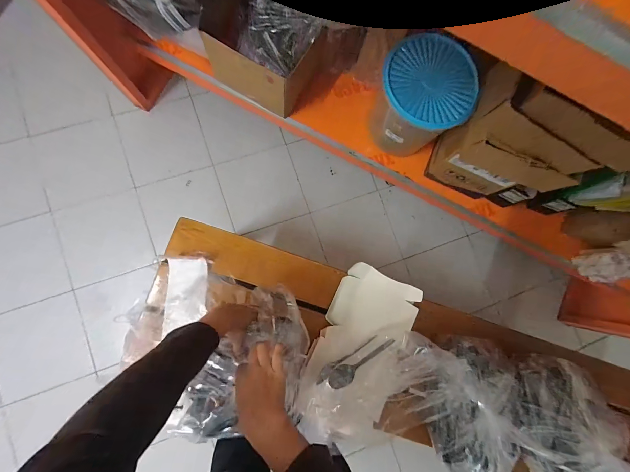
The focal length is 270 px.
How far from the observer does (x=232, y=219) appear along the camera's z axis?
3.477ft

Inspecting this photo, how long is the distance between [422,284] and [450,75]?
30.82 inches

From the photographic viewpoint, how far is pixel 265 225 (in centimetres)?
107.7

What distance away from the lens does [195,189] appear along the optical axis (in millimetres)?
1068

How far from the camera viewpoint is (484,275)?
1140 mm

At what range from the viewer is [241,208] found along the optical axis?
1.078 metres

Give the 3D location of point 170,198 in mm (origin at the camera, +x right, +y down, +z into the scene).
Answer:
(-564, -146, 1050)

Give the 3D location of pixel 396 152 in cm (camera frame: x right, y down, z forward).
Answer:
(29.8, -30.7, 98.8)

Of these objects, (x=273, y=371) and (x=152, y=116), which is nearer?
(x=273, y=371)

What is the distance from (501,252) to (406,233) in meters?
0.399

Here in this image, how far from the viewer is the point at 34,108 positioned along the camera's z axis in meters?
1.048

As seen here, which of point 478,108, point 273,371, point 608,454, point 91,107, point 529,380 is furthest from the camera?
point 91,107

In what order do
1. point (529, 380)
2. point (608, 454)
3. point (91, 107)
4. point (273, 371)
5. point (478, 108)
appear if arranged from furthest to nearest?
point (91, 107)
point (478, 108)
point (529, 380)
point (608, 454)
point (273, 371)

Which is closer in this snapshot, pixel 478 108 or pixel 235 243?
pixel 235 243

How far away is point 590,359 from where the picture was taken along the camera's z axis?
24.73 inches

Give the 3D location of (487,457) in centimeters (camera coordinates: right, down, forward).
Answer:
(32.0, 41.1, 49.8)

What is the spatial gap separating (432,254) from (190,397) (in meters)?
1.042

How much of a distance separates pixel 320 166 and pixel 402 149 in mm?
336

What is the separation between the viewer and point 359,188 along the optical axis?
114.9 centimetres

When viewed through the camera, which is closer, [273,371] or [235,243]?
[273,371]

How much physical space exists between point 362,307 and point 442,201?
2.372 ft

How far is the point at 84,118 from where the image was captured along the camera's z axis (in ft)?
3.506

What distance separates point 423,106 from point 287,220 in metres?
0.614
